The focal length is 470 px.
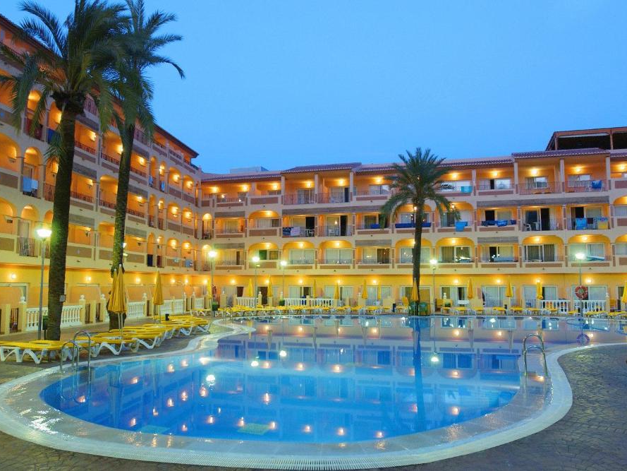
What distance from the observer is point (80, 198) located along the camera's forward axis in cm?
2896

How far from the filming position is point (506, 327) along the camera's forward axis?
25.1 metres

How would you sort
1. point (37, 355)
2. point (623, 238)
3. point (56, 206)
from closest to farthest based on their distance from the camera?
point (37, 355), point (56, 206), point (623, 238)

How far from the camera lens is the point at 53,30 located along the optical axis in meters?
16.4

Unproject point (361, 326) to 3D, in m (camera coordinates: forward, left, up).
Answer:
(25.45, -2.59, -4.91)

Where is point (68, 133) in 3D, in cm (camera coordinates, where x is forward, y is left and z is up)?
(1628, 843, 349)

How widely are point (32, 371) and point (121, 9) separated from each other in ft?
41.7

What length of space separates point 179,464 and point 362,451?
2.36 meters

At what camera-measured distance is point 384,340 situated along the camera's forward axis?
19.5 meters

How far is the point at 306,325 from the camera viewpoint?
26.1 metres

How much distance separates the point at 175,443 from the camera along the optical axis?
259 inches

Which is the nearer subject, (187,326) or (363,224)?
(187,326)

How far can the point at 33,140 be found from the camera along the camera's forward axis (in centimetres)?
2463

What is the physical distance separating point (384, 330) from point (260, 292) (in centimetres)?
2210

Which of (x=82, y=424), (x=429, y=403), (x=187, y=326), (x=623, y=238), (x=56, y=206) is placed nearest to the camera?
(x=82, y=424)

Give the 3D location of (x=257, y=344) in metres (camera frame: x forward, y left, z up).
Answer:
(18.06, 2.13, -4.18)

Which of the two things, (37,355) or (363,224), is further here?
(363,224)

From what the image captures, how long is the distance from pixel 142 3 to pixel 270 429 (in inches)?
875

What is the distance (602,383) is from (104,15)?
18345mm

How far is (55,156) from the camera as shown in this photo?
16.9 meters

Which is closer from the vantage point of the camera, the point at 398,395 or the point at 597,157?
the point at 398,395

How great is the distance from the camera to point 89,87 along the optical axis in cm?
1679

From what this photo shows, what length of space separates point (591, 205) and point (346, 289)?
2195cm
